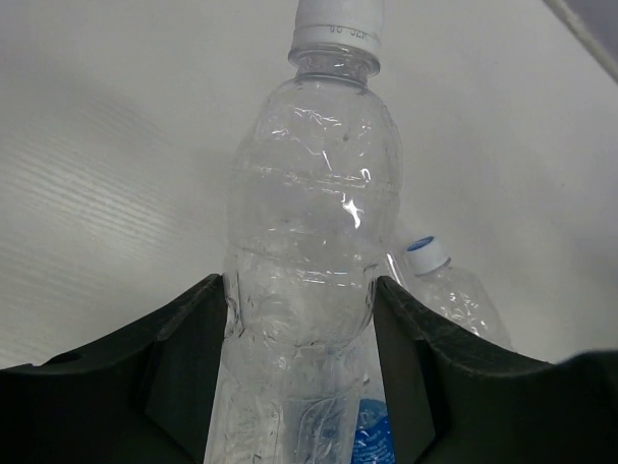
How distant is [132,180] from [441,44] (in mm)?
322

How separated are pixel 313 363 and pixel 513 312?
34.8 cm

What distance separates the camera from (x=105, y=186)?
10.12 inches

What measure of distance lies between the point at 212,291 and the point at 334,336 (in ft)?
0.142

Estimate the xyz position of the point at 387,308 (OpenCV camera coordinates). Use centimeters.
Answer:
(2.4, 2.3, 11.9)

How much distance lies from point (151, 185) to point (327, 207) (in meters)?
0.181

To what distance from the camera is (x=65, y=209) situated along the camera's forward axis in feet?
0.810

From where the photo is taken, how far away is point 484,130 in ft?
1.353

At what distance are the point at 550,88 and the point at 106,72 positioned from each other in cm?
47.4

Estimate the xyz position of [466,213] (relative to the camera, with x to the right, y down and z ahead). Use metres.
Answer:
(0.156, -0.019, 0.391)

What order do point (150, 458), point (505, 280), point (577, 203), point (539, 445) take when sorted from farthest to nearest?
1. point (577, 203)
2. point (505, 280)
3. point (150, 458)
4. point (539, 445)

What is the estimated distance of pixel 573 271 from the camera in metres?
0.457

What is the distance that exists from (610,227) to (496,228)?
213 mm

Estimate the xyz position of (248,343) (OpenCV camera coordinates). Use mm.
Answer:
(-20, 38, 135)

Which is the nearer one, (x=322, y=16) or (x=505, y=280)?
(x=322, y=16)

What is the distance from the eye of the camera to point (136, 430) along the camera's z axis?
0.072 m

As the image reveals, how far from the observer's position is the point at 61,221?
0.245 metres

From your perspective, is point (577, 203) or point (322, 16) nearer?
point (322, 16)

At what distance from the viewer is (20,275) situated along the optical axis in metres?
0.234

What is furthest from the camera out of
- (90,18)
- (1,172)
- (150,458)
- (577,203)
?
(577,203)

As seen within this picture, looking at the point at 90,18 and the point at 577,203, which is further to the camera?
the point at 577,203

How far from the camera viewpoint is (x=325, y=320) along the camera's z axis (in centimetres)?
13.3

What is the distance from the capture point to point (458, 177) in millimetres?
390
